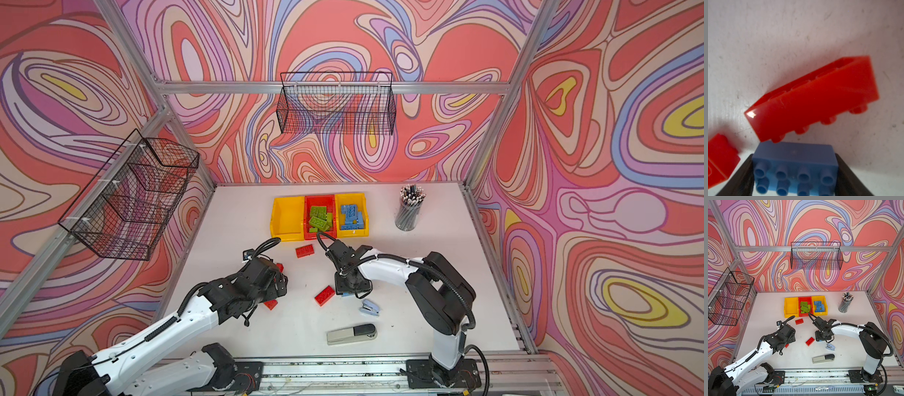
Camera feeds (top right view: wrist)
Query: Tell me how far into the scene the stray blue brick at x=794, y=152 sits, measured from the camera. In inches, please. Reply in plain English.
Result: From the viewpoint of this photo, the stray blue brick at x=794, y=152 is 3.4 inches away.
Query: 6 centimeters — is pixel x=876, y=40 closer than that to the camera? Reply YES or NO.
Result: NO
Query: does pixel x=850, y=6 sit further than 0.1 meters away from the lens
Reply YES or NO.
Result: NO
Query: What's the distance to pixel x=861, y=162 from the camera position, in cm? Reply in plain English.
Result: The z-distance from the camera to pixel x=861, y=162 is 10.4 centimeters.
